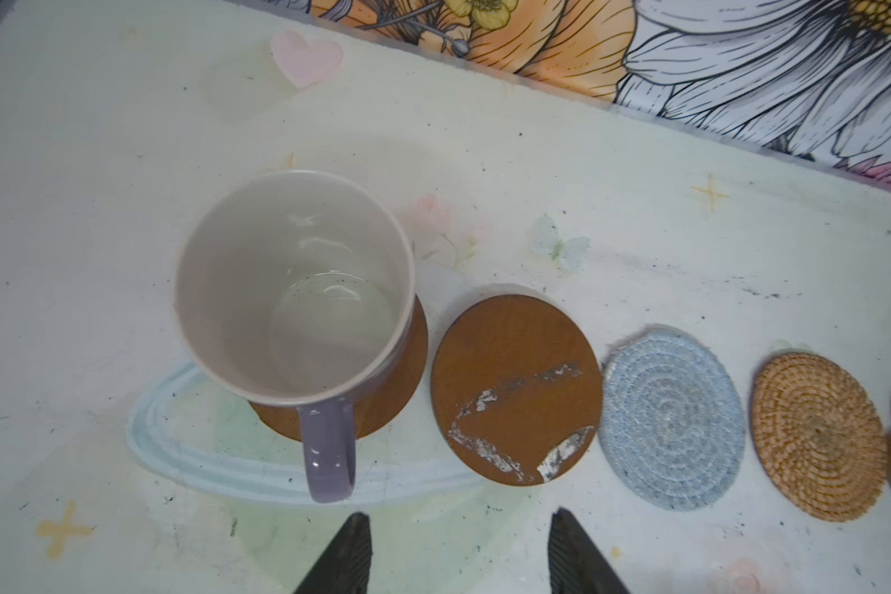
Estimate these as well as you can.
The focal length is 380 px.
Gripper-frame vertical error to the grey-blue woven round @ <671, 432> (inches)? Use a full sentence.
In gripper coordinates, the vertical correction needed to align with the grey-blue woven round @ <671, 432> is 3.3 inches down.

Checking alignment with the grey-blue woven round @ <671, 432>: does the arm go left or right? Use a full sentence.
Compared with the jaws, the grey-blue woven round @ <671, 432> is off to the right.

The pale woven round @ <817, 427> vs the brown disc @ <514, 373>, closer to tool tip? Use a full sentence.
Between the pale woven round @ <817, 427> and the brown disc @ <514, 373>, the closer to the fingers is the brown disc.

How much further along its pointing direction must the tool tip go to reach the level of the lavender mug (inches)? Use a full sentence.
Along the tool axis, the lavender mug sits beyond the tool tip by 5.6 inches.

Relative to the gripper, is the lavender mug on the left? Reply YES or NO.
YES

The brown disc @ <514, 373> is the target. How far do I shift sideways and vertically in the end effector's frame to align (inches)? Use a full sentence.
The in-plane displacement from the gripper axis to the brown disc @ <514, 373> amounts to 1.4 inches right and 1.7 inches down.

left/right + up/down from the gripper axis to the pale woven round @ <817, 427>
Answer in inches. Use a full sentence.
To center the pale woven round @ <817, 427> on the tool axis, the gripper moves 10.0 inches right and 3.7 inches down.

